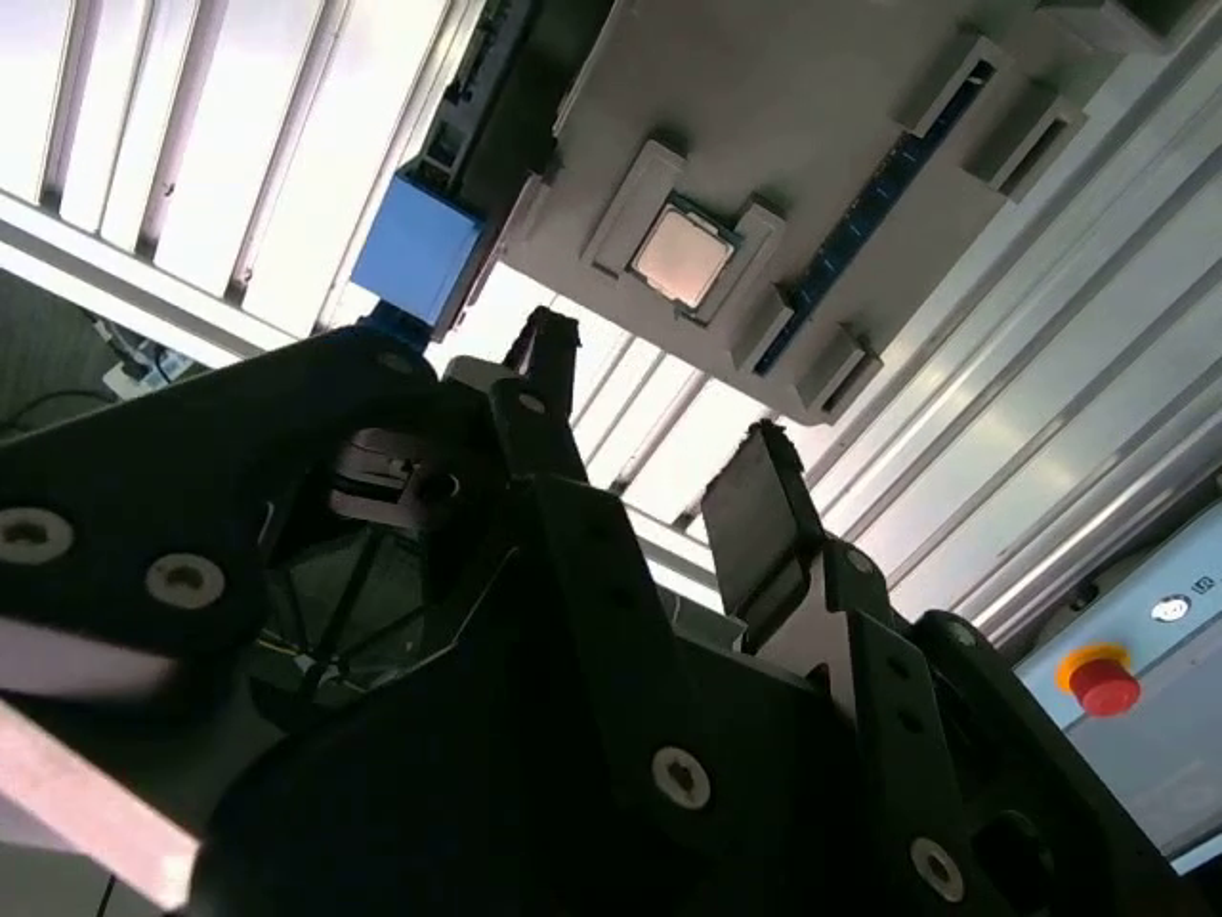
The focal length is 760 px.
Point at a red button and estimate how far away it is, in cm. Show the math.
Position in the image: (1104, 688)
Edges: (1104, 660), (1104, 715)
Size in the image = 715 - 660 = 55 px
Real size ~ 2.8 cm
Depth = focal length * real size / size in the image = 760 * 2.8 / 55 = 38.7 cm
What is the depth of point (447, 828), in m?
0.060
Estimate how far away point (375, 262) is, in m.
0.163
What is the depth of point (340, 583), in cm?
146.1
